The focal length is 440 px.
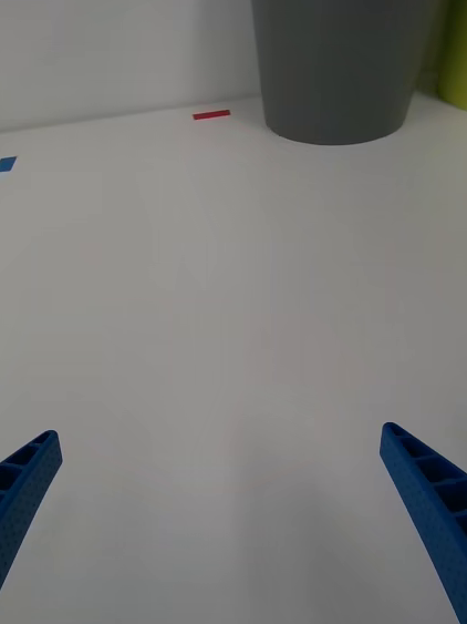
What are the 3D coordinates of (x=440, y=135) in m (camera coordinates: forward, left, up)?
(0.442, -0.210, 0.178)

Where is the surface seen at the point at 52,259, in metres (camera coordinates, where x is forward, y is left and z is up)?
(0.335, 0.141, 0.041)

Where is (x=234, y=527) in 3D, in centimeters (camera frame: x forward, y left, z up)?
(17.6, 0.0, -8.8)

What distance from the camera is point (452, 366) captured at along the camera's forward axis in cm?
22.8

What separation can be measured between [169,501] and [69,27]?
52.9cm

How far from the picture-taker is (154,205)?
15.13 inches

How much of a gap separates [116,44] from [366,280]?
0.427m

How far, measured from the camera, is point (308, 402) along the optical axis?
0.218 metres

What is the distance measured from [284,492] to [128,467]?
72 mm

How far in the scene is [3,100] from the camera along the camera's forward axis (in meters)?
0.530

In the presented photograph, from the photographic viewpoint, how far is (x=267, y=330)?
0.259 meters

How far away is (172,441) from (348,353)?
0.348 feet

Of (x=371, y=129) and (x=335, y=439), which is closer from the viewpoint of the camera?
(x=335, y=439)

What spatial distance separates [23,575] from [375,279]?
0.247m

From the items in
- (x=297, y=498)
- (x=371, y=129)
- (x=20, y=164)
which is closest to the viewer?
(x=297, y=498)

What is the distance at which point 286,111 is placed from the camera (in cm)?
44.6

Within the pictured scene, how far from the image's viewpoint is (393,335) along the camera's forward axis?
0.816 ft

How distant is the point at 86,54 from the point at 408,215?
0.419 m

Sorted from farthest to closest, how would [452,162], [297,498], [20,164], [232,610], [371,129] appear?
[20,164]
[371,129]
[452,162]
[297,498]
[232,610]

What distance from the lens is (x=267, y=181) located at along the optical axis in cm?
40.0

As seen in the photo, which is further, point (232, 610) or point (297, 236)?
point (297, 236)

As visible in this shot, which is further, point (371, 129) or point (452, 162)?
point (371, 129)

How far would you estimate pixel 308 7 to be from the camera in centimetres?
36.4
